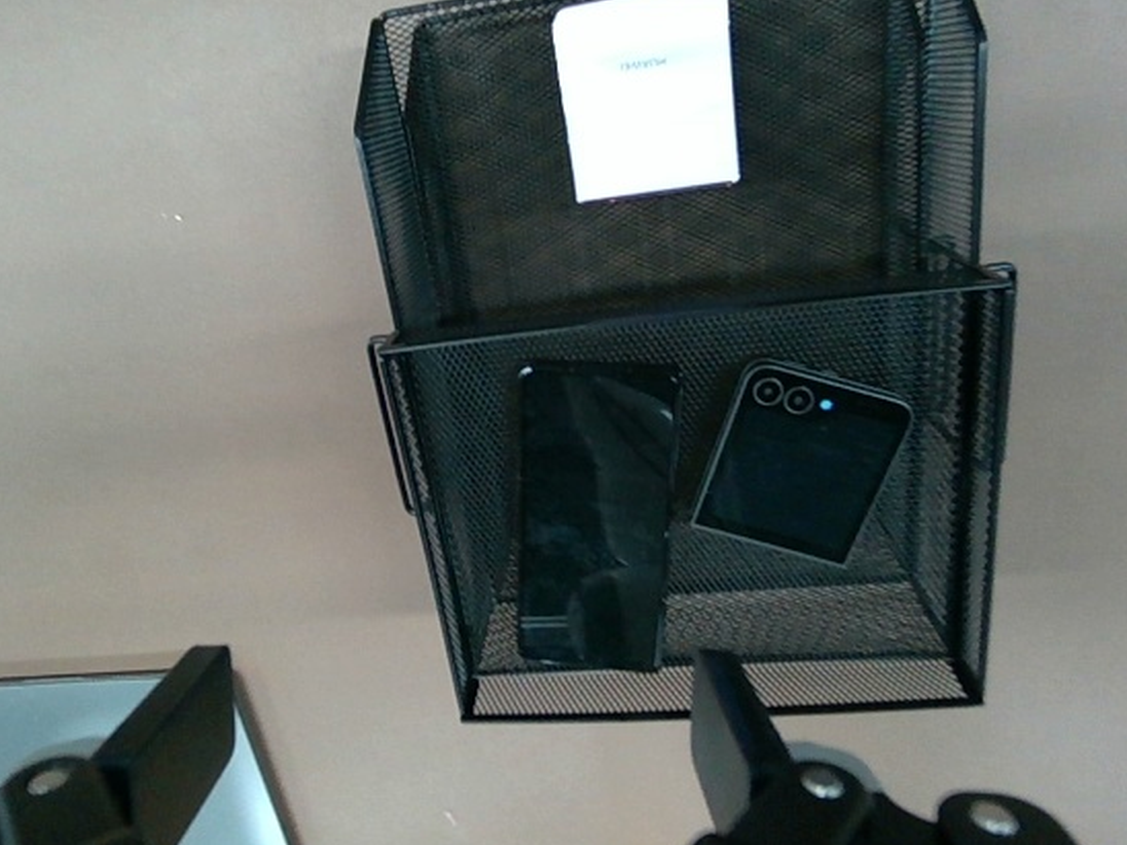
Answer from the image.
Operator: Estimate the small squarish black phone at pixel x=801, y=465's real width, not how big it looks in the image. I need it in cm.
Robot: Looks like 6.8 centimetres.
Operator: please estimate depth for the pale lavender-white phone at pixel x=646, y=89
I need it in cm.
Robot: Around 34.5 centimetres.
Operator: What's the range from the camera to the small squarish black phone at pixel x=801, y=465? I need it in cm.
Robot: I'd estimate 33.6 centimetres.
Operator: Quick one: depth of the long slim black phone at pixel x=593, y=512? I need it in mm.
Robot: The depth is 366 millimetres.
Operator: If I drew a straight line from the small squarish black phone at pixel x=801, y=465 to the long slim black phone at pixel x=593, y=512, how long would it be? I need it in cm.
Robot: Just about 9.4 centimetres.
